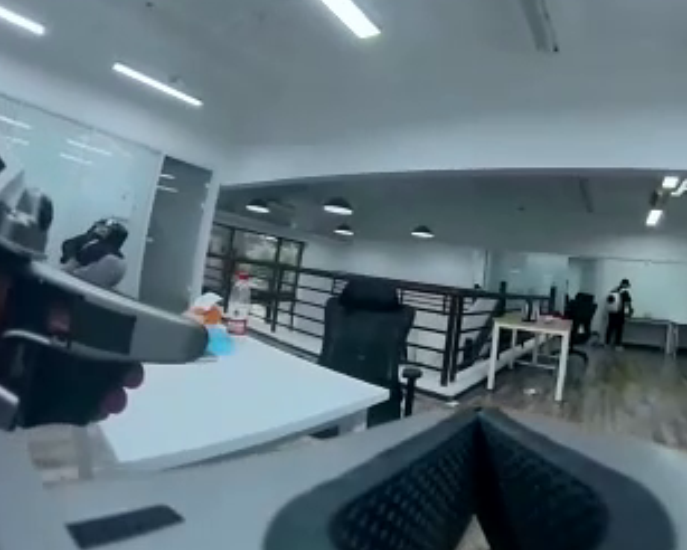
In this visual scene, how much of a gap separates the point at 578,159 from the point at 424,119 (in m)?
1.774

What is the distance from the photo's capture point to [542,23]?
6.956 feet

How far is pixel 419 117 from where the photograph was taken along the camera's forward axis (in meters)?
3.480

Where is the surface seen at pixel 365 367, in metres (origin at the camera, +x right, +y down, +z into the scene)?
(0.108, 0.512, 1.893)

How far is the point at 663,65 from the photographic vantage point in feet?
5.524

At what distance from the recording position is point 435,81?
131.82 inches

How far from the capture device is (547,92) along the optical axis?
2466 millimetres

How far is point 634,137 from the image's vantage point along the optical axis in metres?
1.913

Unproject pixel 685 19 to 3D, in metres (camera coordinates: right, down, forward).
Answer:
(2.540, -2.132, 1.312)

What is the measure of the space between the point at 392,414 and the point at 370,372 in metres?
0.304

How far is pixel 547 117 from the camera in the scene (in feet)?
8.106

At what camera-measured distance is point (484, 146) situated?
2913 mm

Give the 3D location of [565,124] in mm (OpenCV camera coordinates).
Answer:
(1867, -1360, 2351)

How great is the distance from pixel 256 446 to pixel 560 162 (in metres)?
2.939

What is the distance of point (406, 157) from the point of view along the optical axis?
356.1 cm
